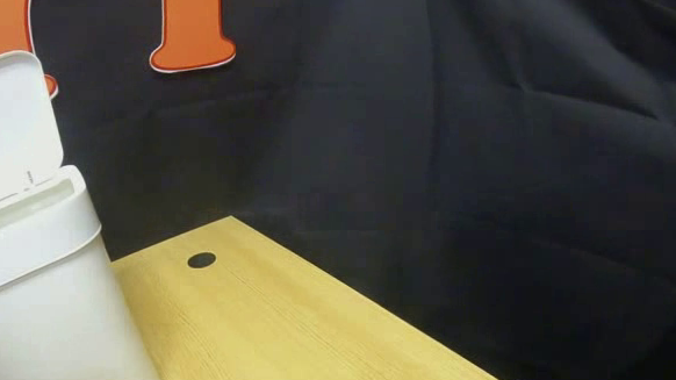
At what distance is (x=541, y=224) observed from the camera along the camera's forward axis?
0.661m

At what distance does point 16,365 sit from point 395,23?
79.9 cm

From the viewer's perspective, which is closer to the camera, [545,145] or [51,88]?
[51,88]

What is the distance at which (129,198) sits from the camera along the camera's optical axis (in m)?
0.604

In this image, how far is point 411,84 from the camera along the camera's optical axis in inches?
27.05

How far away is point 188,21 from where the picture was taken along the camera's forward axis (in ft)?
1.779

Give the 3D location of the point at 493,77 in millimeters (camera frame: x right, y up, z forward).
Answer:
(287, 248, 614)

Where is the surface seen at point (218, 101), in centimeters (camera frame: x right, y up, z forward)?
(-20.6, 19.4, 65.0)

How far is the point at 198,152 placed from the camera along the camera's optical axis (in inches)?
26.28

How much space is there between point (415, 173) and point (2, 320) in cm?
71.3

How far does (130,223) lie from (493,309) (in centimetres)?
80.1

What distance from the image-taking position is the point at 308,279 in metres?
0.570

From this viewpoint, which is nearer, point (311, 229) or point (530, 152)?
point (530, 152)

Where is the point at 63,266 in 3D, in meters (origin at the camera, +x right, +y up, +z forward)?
(-0.204, -0.054, 0.218)

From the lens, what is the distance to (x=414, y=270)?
32.31 inches

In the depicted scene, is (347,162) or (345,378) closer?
(345,378)

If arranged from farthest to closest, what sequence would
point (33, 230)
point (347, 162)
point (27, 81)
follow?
point (347, 162)
point (27, 81)
point (33, 230)

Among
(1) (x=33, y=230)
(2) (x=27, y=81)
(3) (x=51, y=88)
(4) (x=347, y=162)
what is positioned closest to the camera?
(1) (x=33, y=230)

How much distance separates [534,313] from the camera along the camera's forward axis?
0.718 m

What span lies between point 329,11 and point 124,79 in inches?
16.36

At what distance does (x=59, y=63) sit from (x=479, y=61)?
0.679 m

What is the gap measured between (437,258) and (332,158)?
329mm

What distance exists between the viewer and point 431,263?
799 mm
